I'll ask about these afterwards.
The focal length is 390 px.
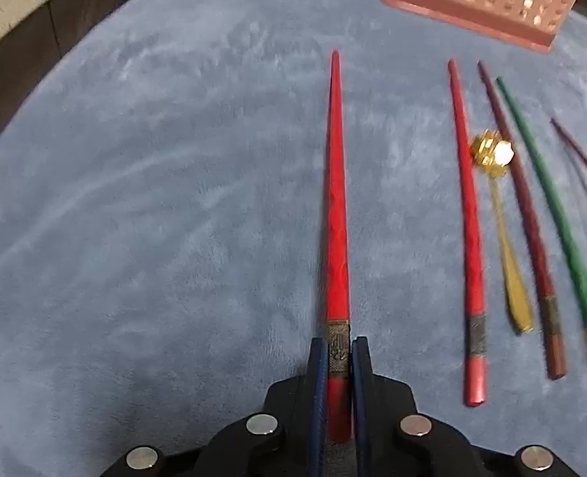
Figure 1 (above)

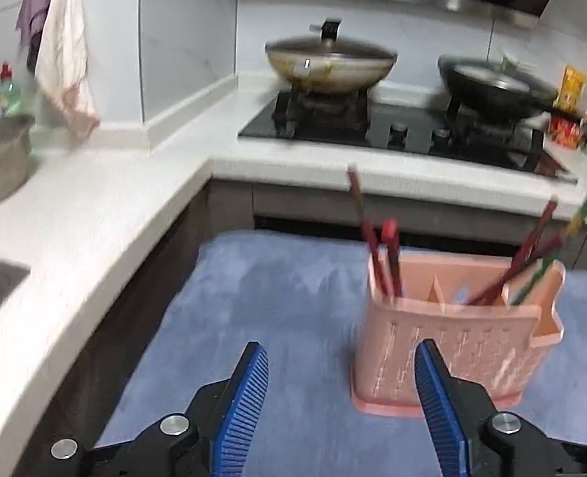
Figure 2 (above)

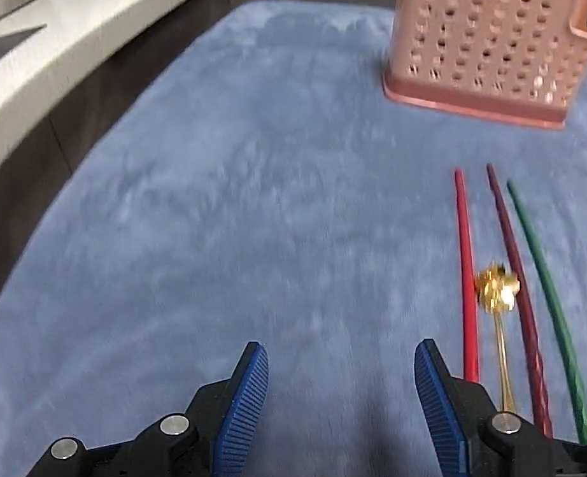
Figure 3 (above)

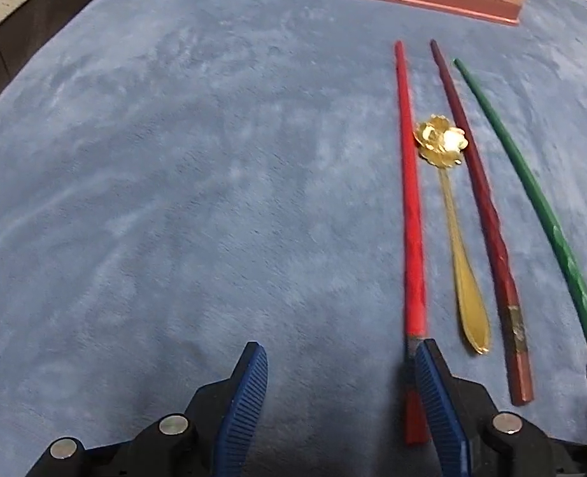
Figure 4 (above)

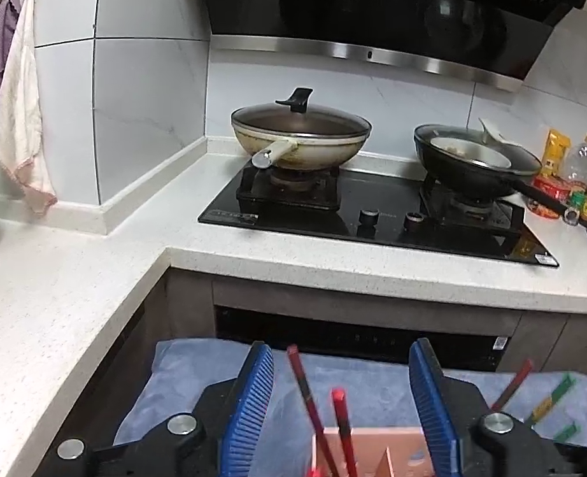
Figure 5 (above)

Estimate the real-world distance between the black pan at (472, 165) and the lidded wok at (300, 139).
It comes to 35.5 centimeters.
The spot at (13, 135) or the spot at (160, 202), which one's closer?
The spot at (13, 135) is in front.
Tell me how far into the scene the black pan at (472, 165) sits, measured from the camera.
73.6 centimeters, roughly.
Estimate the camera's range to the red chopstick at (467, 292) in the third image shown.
The camera is 19.7 centimeters from the red chopstick at (467, 292) in the third image shown.
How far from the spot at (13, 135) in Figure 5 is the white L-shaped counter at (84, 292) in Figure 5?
About 31.5 centimeters.
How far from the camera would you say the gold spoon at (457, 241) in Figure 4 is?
Depth: 15.8 centimeters.
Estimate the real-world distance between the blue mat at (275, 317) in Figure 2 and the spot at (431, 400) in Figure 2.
Roughly 36.6 centimeters.
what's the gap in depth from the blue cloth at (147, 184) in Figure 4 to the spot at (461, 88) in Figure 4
Close to 4.7 centimeters.
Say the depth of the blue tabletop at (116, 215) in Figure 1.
Around 16.9 centimeters.
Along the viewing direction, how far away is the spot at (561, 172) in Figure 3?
Roughly 26.5 centimeters.
